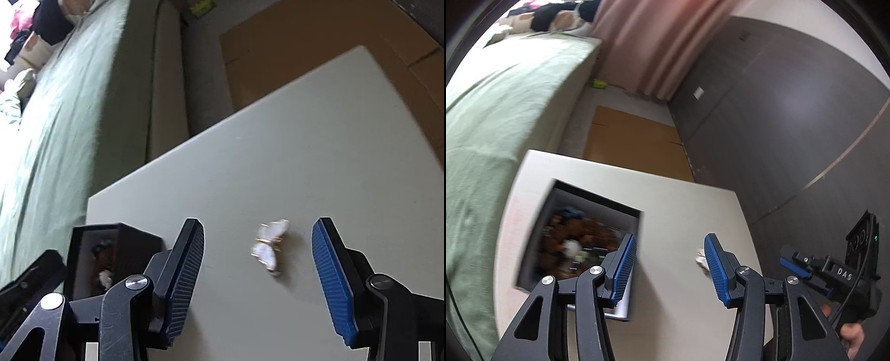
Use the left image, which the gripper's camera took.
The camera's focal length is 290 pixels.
Find the depth of the box at pixel column 118, row 253. (Unit: centimeters) Format: JSON
=> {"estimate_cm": 25.7}
i need the depth for the green bed at pixel column 61, row 134
(Unit: centimeters) Format: JSON
=> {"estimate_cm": 67.1}
depth check: point column 227, row 29 vs the butterfly brooch at pixel column 270, row 247, which is farther
Format: JSON
=> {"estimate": "point column 227, row 29"}
